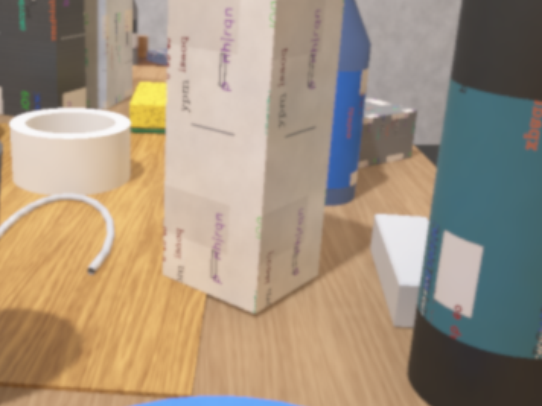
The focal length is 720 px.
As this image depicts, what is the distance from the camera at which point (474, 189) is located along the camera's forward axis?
30.6 centimetres

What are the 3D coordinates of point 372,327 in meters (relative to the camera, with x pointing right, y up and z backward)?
(0.056, -0.070, -0.412)

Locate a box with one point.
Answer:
[108, 28]

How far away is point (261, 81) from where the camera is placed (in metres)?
0.37

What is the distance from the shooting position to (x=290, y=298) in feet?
1.43

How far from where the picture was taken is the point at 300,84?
0.39 m

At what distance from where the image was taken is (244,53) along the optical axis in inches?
14.51

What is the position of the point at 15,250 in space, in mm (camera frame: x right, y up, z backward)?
(-168, -31, -465)

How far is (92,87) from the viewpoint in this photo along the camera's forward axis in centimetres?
84.6

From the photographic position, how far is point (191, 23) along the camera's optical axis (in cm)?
38.3

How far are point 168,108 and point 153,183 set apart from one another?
0.678 feet

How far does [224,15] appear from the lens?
0.37 meters
